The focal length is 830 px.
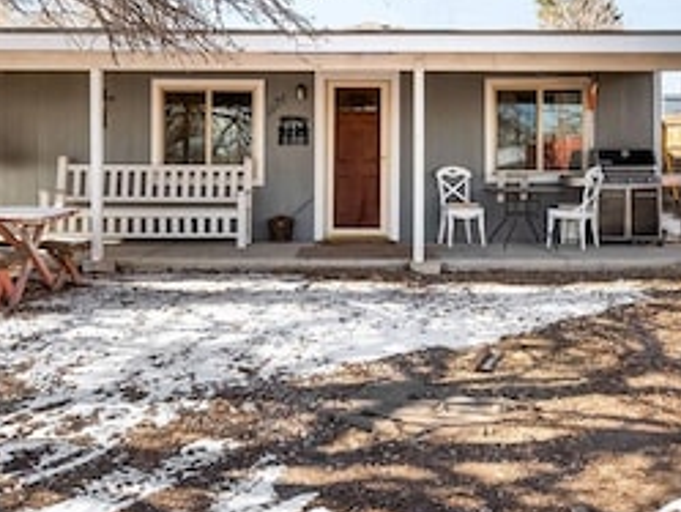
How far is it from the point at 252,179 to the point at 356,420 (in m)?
6.12

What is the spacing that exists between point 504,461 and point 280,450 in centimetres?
95

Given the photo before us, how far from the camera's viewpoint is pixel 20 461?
3620mm

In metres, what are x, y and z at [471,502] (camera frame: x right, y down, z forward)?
(0.48, 0.89, 3.16)

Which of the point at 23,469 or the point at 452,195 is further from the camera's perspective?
the point at 452,195

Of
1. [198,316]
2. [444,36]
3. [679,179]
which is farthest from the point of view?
[679,179]

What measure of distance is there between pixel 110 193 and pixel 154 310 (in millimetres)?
3510

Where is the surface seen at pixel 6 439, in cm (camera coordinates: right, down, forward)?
(-149, 80, 388)

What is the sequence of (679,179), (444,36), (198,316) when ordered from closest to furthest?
(198,316) < (444,36) < (679,179)

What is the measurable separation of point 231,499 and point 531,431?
1.47m

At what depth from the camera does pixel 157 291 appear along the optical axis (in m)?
7.52

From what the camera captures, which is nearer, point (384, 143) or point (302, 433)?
point (302, 433)

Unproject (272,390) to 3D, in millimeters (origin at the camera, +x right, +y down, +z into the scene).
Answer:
(-365, 705, 4611)

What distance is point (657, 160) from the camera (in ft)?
31.5

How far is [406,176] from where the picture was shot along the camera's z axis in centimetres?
1018

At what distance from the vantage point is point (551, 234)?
9.63 metres

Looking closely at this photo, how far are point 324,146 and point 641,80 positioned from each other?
3.92 meters

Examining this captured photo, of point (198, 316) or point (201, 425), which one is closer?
point (201, 425)

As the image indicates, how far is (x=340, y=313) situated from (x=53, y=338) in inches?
82.7

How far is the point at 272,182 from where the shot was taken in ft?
33.4

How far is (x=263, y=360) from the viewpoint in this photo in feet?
17.1

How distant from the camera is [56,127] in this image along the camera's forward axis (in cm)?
1012

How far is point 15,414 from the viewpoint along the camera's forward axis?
13.8ft
